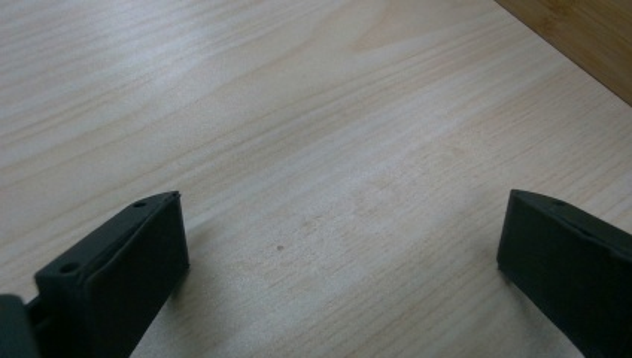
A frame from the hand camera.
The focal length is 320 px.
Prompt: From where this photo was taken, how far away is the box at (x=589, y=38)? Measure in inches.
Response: 6.7

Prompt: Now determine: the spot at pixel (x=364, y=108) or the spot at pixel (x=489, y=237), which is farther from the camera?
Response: spot at pixel (x=364, y=108)

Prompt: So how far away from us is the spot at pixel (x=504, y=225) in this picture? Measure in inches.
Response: 3.9

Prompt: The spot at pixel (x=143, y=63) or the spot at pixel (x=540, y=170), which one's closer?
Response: spot at pixel (x=540, y=170)

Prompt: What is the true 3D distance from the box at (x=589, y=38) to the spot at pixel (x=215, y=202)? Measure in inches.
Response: 8.2

